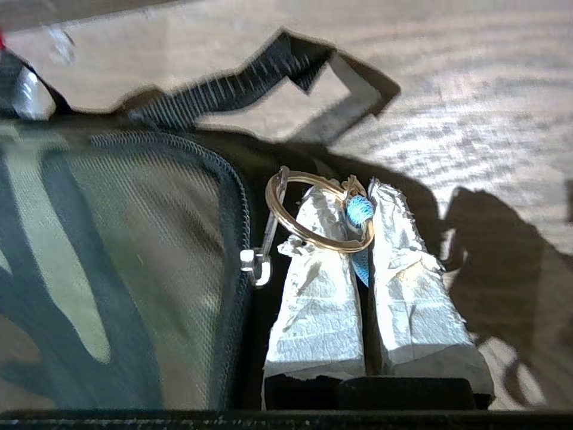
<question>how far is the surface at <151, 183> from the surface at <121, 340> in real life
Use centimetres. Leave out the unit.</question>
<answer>6.0</answer>
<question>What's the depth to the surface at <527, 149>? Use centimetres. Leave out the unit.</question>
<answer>21.0</answer>
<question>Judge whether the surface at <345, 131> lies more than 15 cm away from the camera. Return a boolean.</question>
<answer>True</answer>
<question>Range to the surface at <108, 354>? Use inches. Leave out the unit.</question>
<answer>5.9</answer>
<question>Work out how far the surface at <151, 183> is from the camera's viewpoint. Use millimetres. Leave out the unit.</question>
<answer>131</answer>
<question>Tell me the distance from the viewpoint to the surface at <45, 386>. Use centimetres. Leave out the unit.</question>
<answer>16.2</answer>
